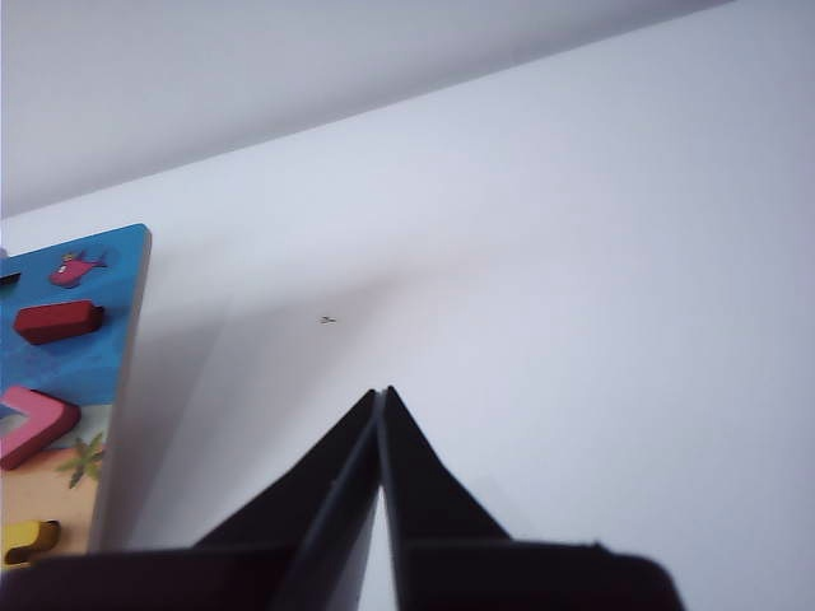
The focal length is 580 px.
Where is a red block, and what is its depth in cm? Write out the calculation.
Pixel: (57, 321)
Endpoints: (56, 303), (61, 338)
Size in pixels = √((61 − 56)² + (338 − 303)²) = 35 px
Actual size ≈ 1.6 cm
Depth = focal length × actual size ÷ size in pixels = 580 × 1.6 ÷ 35 = 26.5 cm
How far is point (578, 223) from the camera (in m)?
0.309
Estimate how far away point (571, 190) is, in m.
0.337
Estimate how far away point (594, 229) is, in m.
0.301
